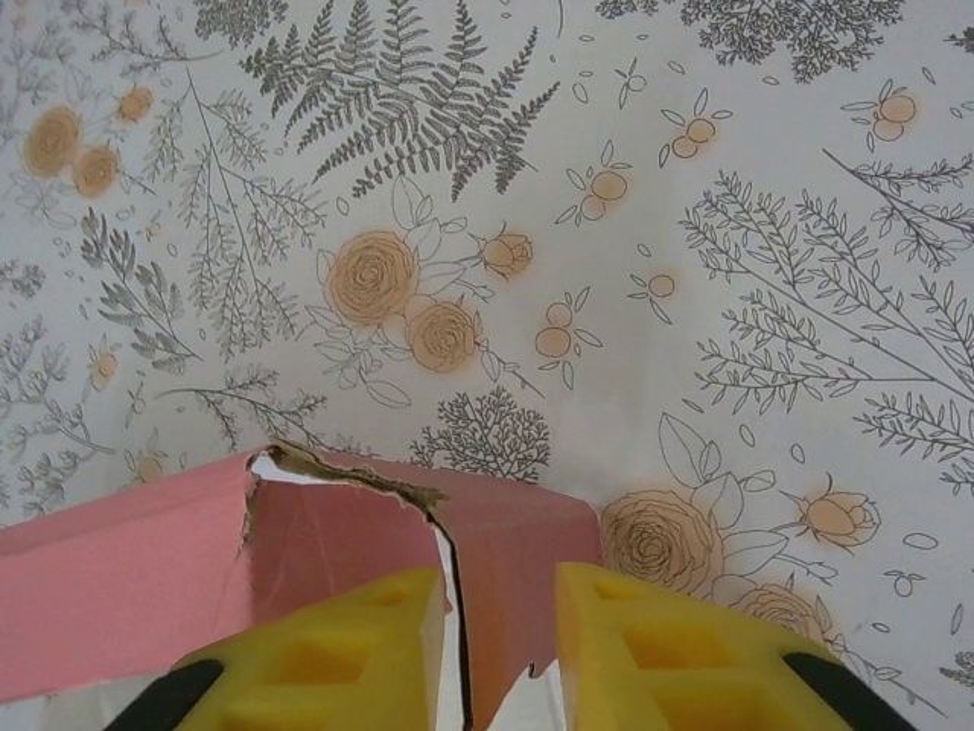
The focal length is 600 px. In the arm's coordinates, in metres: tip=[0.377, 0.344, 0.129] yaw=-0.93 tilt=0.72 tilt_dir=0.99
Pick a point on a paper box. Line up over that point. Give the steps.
Paper box: at (130, 579)
Going straight down, the gripper lands at: (581, 548)
Error right in the image ≈ -0.050 m
Error up in the image ≈ 0.003 m
Image right, in the arm's axes = (cos(yaw), sin(yaw)) = (cos(-0.93), sin(-0.93)) = (0.598, -0.802)
Image up, in the arm's axes = (-sin(yaw), cos(yaw)) = (0.802, 0.598)
Move = error right * image right + error up * image up = -0.050 * (0.598, -0.802) + 0.003 * (0.802, 0.598) = (-0.027, 0.042) m
New position = tip + move = (0.377, 0.344) + (-0.027, 0.042) = (0.350, 0.386) m
Length of the move = sqrt((-0.027)^2 + 0.042^2) = 0.050 m
Lined up before moving (within 0.02 m)? 0.050 >= 0.02, so no
